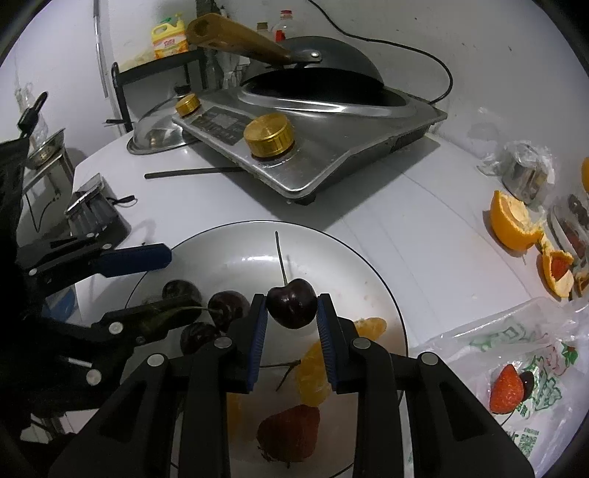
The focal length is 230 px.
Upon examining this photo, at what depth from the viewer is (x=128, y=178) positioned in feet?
0.989

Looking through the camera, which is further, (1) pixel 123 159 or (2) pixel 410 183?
(1) pixel 123 159

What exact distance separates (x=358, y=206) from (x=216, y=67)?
912 mm

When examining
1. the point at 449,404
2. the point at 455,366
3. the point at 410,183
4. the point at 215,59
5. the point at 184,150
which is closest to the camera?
the point at 449,404

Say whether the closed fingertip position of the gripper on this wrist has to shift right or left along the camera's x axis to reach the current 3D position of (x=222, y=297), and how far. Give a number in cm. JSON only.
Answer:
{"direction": "left", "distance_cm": 4.4}

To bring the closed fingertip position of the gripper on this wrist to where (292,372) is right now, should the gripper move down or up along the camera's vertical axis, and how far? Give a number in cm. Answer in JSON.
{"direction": "down", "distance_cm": 4.5}

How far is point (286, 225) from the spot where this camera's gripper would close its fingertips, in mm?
63

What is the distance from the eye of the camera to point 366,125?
0.668 ft

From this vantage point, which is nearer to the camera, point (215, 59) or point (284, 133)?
point (284, 133)

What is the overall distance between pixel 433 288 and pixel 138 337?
21.5cm

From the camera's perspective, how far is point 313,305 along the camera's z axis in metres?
0.114

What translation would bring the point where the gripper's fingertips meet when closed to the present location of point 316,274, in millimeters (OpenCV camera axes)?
(17, -11, 35)

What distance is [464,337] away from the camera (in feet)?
0.428

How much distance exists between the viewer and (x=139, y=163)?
33.5 cm

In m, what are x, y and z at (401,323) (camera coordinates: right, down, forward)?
(0.065, 0.049, 0.117)

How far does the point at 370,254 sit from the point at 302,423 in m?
0.151

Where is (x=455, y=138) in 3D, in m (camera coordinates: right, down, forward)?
(0.387, -0.241, 0.391)

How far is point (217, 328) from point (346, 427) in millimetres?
98

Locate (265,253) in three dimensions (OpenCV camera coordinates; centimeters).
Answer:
(-2.0, 1.0, 17.5)

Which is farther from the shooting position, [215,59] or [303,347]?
[215,59]

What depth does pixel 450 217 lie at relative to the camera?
9.02 inches

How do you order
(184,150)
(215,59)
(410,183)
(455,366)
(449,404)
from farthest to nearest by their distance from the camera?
1. (215,59)
2. (184,150)
3. (410,183)
4. (455,366)
5. (449,404)

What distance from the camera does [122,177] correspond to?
307mm

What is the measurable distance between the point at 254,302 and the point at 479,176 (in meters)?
0.446

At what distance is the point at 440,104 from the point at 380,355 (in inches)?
22.14

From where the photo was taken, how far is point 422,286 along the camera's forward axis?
0.171 m

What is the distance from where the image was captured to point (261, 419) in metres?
0.103
